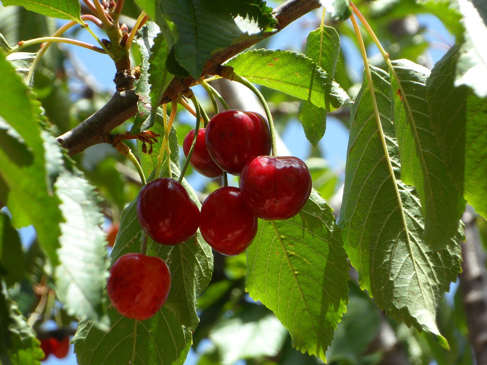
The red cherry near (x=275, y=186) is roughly 2.2 cm across.
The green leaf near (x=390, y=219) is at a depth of 26.5 cm.
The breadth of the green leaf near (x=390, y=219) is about 4.0 cm.
